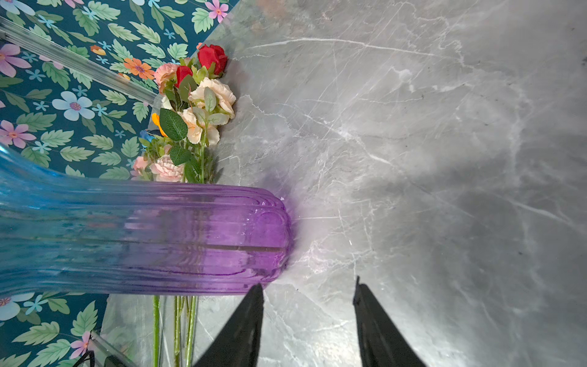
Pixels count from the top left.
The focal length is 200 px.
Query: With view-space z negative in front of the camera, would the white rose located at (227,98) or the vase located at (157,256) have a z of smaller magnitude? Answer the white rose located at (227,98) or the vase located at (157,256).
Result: The vase
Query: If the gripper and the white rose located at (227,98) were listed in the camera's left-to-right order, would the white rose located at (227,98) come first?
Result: Yes
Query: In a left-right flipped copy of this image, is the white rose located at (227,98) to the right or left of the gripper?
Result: Right
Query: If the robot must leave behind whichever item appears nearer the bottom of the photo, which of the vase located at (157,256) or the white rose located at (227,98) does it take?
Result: The white rose
